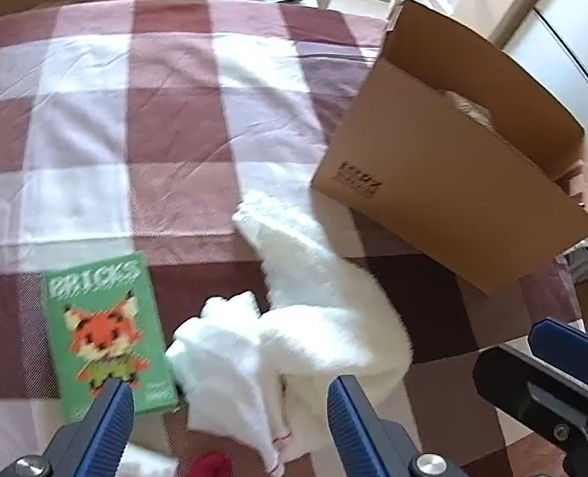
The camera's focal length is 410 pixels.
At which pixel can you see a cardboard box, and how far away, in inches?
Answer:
x=450, y=179, 13.7 inches
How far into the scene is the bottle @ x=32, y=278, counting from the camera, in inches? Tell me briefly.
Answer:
I can't spot any bottle.
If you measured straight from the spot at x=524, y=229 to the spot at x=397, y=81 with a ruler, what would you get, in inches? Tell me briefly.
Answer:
I'd say 6.7 inches.
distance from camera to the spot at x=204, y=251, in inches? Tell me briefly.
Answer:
The depth is 14.8 inches.
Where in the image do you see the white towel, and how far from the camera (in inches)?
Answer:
x=309, y=340, 12.3 inches
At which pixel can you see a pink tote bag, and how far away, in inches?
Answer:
I'd need a view that shows the pink tote bag, and this one doesn't.
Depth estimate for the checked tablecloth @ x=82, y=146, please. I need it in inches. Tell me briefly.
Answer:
Depth: 15.7 inches.
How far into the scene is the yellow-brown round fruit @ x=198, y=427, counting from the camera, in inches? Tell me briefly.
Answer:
This image doesn't seem to have a yellow-brown round fruit in it.
